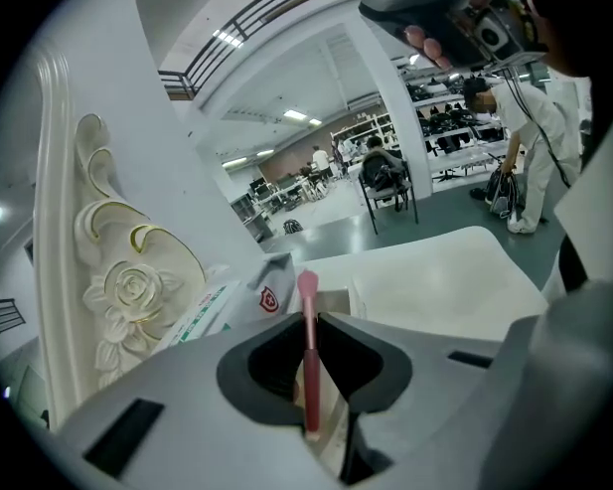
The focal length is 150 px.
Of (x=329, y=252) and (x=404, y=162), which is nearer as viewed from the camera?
(x=404, y=162)

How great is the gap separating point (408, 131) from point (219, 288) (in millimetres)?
2152

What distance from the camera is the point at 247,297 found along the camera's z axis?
97mm

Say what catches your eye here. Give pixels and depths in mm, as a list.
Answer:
- thin pink makeup brush (310, 368): 89 mm

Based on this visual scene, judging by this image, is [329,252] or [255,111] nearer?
[329,252]

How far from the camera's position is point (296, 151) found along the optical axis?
4.318 m

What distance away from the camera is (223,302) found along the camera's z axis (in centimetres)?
10.0

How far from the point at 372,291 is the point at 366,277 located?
0.031 m

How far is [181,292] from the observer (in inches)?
5.73

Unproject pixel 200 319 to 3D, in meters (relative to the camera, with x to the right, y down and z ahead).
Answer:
(-0.082, 0.058, 0.095)

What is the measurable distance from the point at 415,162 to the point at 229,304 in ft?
7.186

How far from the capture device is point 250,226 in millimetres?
3484

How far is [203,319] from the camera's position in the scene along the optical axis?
0.093 m

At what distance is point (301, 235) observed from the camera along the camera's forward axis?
262.0 centimetres

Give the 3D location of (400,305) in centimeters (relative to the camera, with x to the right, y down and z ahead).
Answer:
(12.4, 8.1, 17.1)

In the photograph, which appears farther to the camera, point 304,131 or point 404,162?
point 304,131

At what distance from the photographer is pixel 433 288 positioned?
0.528ft

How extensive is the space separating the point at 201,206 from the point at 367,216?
6.949 feet
